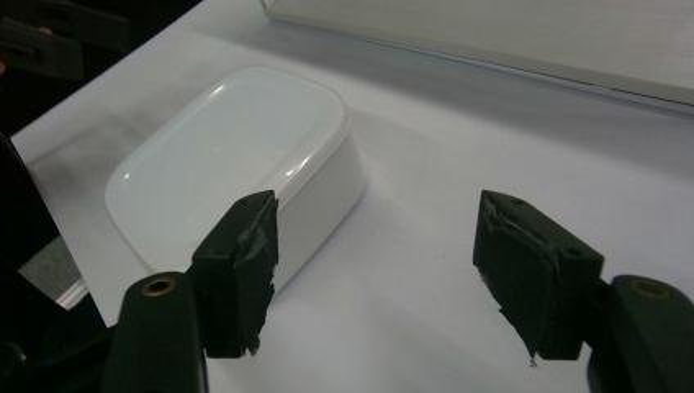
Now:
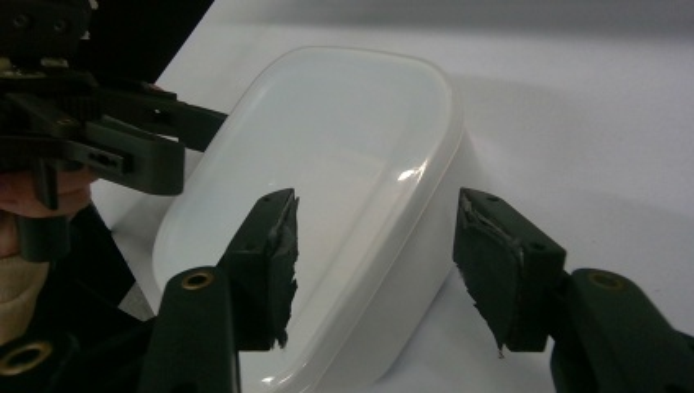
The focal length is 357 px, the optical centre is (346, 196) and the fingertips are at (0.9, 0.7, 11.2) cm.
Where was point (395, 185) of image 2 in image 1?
[289, 168]
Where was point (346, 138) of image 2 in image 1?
[267, 135]
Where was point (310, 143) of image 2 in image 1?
[243, 133]
